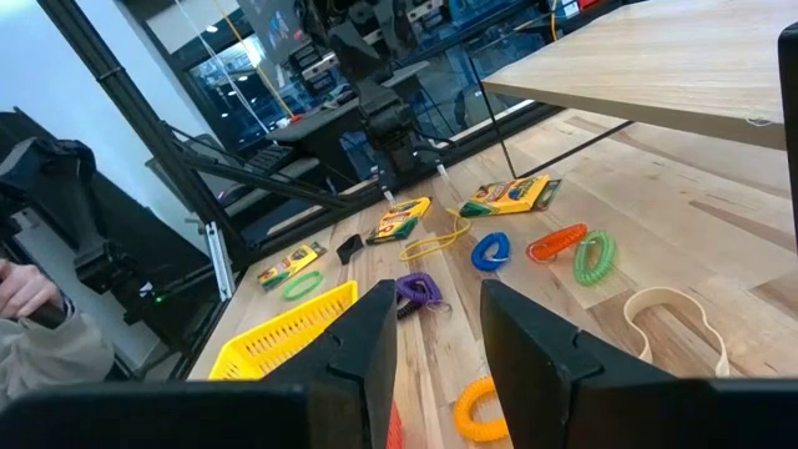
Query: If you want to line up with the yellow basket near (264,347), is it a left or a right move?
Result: left
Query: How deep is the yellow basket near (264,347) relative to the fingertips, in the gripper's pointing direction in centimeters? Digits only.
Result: 24
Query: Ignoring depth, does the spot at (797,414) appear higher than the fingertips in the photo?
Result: no
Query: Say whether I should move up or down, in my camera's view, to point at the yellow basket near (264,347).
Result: down
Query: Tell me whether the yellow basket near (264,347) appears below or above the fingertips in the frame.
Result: below
